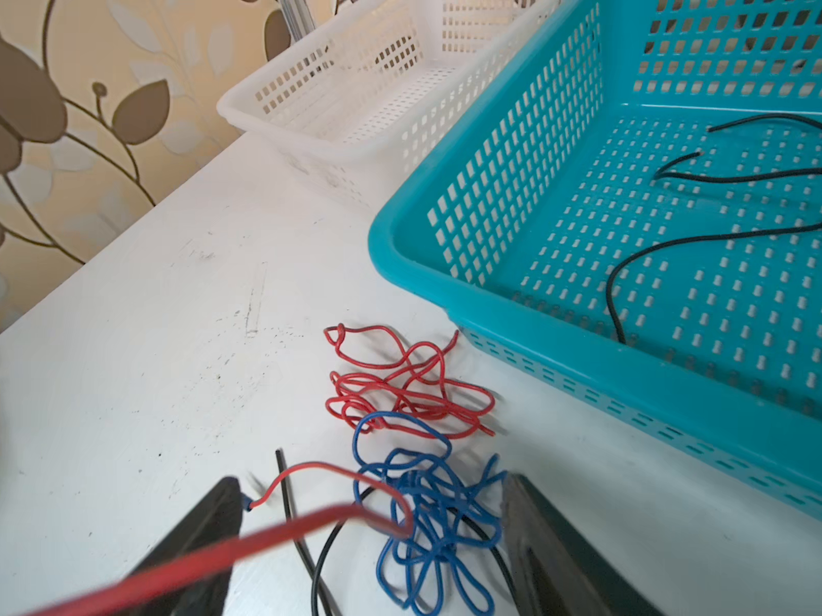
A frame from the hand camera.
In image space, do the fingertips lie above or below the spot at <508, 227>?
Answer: below
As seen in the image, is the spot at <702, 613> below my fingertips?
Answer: yes
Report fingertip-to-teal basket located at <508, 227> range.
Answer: 21.6 centimeters
